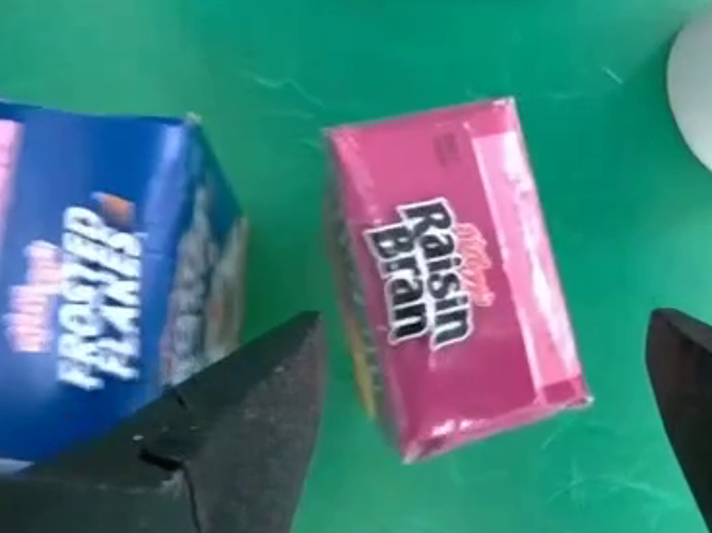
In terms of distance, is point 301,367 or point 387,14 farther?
point 387,14

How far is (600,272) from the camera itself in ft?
0.845

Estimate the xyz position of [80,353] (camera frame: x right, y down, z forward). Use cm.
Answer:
(-4.7, 1.5, 11.9)

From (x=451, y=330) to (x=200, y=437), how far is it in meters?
0.068

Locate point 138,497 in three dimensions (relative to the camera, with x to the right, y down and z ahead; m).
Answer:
(-0.018, 0.019, 0.056)

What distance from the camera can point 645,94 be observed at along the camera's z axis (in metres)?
0.269

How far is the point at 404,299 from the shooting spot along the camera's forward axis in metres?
0.127

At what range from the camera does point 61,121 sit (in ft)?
0.412

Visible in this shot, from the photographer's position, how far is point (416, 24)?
0.265 metres

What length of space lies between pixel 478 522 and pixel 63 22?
9.80 inches

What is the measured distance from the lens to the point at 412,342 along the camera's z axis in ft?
0.415

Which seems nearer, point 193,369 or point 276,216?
point 193,369

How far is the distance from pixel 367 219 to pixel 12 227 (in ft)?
0.210

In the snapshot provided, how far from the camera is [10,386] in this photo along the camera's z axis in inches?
4.61

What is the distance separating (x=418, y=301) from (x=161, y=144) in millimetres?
58

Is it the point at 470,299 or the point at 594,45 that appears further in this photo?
the point at 594,45

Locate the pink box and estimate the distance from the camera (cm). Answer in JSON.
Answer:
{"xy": [451, 276], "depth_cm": 12.7}

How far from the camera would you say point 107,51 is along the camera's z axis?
0.834ft
